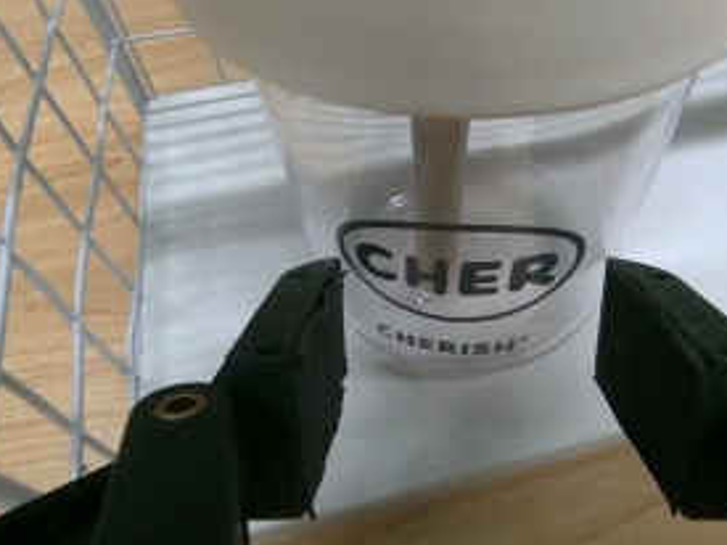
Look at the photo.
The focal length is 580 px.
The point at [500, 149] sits seven centimetres from the camera.
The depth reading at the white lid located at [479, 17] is five centimetres.
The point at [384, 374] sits thirteen centimetres from the camera.
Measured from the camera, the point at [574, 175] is seven centimetres away.
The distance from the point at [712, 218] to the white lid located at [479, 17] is thirteen centimetres.
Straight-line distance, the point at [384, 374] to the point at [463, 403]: two centimetres.
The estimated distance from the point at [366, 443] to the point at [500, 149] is eight centimetres.
